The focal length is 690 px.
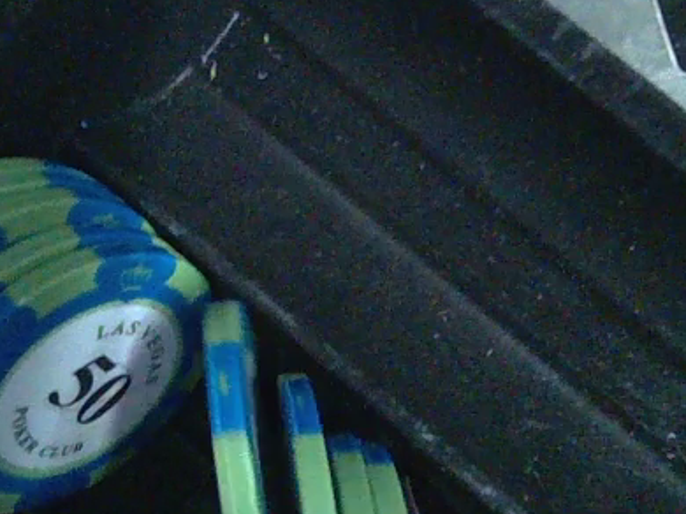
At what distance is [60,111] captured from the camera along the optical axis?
8.5cm

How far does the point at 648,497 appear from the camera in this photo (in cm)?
9.1

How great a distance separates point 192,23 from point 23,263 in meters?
0.041

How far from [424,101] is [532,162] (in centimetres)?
1.6

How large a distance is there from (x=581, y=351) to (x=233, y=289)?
46mm

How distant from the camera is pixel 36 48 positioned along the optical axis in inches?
3.08

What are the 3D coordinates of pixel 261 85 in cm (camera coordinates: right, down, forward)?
(-1.1, -2.4, 9.6)

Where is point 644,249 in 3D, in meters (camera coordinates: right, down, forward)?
(0.038, -0.001, 0.089)

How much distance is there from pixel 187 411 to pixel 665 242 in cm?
6.8

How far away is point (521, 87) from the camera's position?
85 mm

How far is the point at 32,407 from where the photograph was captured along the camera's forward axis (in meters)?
0.073

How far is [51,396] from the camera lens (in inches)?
2.90

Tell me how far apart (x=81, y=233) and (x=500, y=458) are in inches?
2.38

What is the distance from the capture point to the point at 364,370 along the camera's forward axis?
0.303 feet

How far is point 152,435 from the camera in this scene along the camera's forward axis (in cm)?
9.1

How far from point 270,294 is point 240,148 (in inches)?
0.82

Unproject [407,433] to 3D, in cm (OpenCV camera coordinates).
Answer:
(0.8, 2.3, 8.8)

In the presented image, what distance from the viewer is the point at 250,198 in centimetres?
9.5
